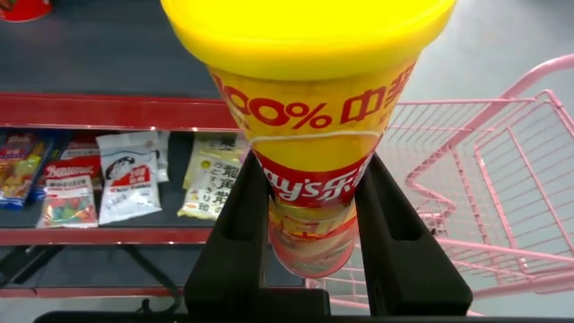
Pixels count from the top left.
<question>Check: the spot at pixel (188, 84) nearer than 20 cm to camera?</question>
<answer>No.</answer>
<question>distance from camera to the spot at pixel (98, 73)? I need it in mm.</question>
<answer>Depth: 346 mm.</answer>
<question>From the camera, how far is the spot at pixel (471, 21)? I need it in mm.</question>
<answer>It's 2392 mm away.</answer>
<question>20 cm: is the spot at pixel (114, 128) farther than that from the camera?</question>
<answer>Yes.</answer>
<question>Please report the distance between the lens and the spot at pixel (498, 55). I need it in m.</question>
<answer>I'd estimate 2.168 m.</answer>
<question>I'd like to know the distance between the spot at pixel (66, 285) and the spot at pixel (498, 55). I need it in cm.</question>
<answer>~288.6 cm</answer>
